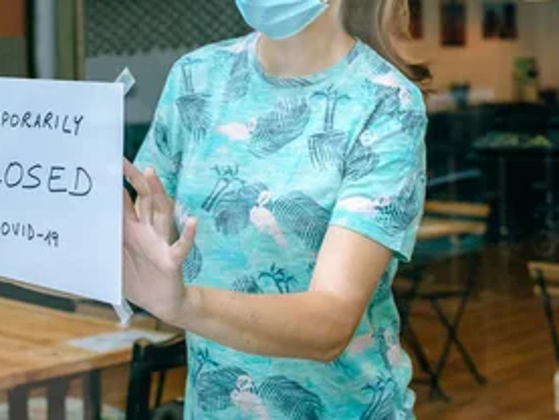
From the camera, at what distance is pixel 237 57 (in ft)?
5.38

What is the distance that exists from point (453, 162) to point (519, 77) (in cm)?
33

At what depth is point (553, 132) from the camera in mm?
4671

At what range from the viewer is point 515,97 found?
470 centimetres

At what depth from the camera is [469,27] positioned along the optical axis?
454 centimetres

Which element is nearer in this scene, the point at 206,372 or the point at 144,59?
the point at 206,372

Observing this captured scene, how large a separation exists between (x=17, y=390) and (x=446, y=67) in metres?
1.88

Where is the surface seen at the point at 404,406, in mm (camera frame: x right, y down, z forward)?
(138, 218, 1662)

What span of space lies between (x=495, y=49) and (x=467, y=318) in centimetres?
88

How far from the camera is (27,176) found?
1524 millimetres

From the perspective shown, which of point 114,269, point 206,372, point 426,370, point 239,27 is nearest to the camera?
point 114,269

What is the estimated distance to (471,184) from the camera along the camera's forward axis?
15.8 ft

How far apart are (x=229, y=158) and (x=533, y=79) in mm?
3203

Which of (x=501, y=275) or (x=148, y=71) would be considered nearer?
(x=148, y=71)

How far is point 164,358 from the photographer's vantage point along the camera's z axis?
3.02 metres

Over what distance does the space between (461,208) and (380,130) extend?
337 centimetres

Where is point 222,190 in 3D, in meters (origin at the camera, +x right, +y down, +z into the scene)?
(-0.06, -0.02, 1.59)

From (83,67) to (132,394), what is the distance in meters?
0.76

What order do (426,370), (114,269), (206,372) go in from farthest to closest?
(426,370), (206,372), (114,269)

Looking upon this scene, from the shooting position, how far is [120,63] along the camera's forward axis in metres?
2.86

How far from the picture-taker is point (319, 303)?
4.64 ft

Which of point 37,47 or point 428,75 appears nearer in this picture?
point 428,75

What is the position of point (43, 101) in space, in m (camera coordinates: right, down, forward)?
(-0.24, -0.11, 1.52)
